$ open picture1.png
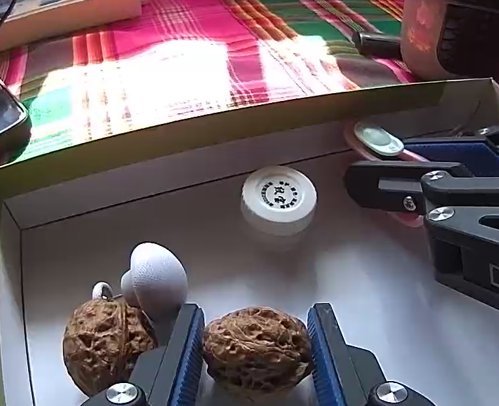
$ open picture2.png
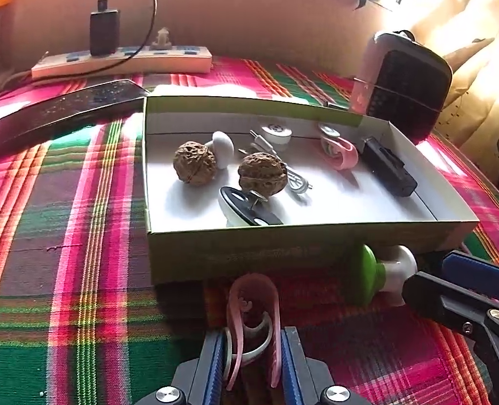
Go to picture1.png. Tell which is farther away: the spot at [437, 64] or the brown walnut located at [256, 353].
The spot at [437, 64].
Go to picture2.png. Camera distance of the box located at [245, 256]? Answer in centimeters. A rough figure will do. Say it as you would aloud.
Fourteen centimetres.
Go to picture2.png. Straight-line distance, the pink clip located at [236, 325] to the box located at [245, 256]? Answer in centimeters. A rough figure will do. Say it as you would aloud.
Three centimetres.
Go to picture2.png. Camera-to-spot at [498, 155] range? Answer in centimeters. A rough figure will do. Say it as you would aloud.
Seventy-one centimetres.
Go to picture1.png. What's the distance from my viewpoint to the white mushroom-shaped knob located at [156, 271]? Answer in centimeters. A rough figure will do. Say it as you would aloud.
Eleven centimetres.
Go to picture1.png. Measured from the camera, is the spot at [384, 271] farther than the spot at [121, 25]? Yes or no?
No.
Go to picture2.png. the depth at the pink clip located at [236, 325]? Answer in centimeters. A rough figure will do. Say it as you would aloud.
Eleven centimetres.
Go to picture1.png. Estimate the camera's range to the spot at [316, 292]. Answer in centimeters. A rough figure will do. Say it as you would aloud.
Fourteen centimetres.
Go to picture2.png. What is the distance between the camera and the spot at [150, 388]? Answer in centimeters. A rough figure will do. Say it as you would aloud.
Ten centimetres.
